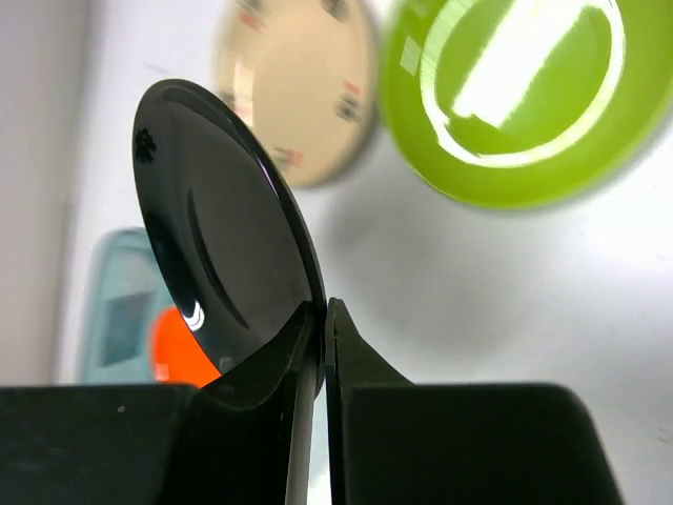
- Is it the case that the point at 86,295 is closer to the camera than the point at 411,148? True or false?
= False.
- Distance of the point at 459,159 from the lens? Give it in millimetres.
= 252
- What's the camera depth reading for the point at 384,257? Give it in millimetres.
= 303
